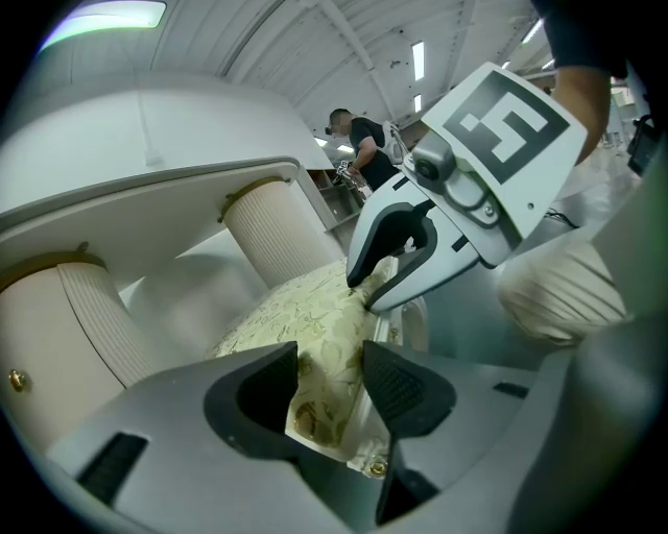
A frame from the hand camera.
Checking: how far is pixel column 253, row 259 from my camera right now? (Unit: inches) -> 20.4 in, roughly.
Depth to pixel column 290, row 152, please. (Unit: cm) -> Approximately 134.7 cm.
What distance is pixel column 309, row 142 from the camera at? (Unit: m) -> It's 1.708 m away.
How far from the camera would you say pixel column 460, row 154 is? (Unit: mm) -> Pixel column 460, row 154 sits about 63 mm away.
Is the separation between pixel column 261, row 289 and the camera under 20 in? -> No.
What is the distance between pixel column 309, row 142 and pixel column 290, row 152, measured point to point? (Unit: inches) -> approx 23.5 in
